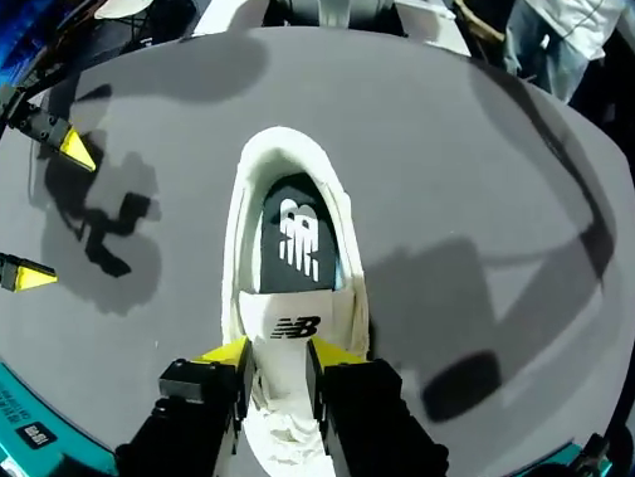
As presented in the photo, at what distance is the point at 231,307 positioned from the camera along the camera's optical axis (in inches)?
5.61

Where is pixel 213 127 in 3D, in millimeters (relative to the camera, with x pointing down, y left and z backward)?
(-121, 111, -255)

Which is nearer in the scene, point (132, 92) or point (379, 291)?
point (379, 291)

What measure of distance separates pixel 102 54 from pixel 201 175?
2308 millimetres

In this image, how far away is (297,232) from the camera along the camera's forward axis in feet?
0.65

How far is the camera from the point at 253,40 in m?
0.28

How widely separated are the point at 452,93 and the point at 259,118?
0.24 m

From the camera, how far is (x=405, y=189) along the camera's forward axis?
0.807 ft

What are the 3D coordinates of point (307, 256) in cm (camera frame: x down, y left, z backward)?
(1.3, 0.7, -19.5)

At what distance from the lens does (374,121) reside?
0.26 m

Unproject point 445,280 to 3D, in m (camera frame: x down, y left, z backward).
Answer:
(0.039, -0.124, -0.233)

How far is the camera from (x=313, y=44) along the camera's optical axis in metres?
0.28

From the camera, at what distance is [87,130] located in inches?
10.18

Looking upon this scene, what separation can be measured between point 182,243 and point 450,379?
0.984ft

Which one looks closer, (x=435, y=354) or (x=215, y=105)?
(x=435, y=354)

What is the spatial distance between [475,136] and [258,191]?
0.857ft

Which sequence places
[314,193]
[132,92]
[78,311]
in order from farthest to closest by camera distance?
[132,92] → [78,311] → [314,193]

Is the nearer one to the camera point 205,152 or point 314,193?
point 314,193

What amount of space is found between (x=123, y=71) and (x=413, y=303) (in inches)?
20.16

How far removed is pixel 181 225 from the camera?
23.8 cm

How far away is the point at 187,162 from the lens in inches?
9.79

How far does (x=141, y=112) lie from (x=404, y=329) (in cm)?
39.3

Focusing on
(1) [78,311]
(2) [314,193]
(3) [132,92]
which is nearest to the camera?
(2) [314,193]
